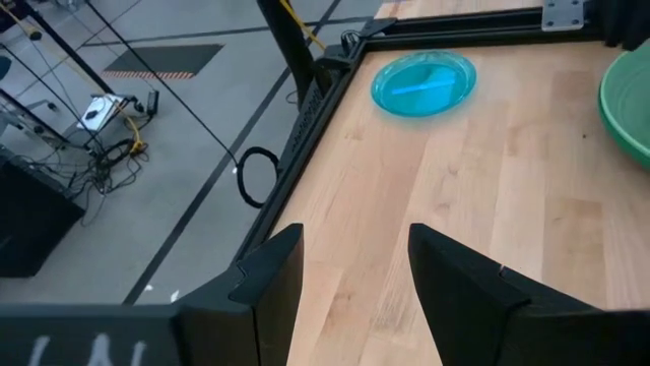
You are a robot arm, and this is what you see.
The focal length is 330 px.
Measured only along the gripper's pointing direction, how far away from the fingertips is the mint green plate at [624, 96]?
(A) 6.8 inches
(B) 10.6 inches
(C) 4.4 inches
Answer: B
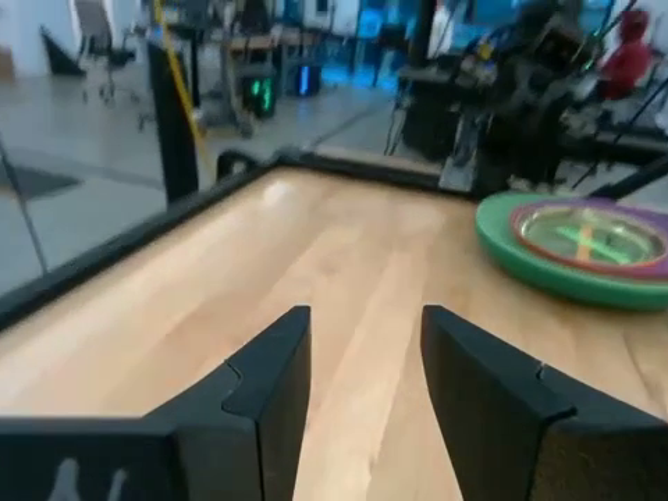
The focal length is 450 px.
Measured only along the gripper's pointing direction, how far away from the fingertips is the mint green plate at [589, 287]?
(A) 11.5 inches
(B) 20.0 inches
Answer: A
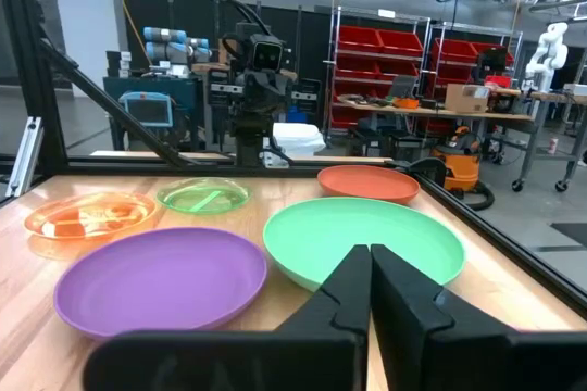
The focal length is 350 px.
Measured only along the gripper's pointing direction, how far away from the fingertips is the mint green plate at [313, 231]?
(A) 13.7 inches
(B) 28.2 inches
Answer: A
